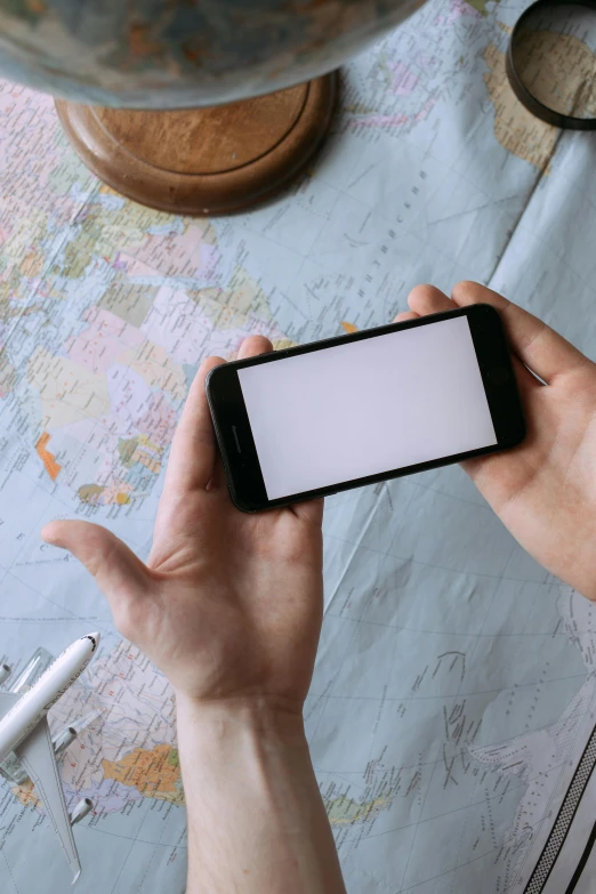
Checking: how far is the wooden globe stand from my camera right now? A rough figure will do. 22 inches
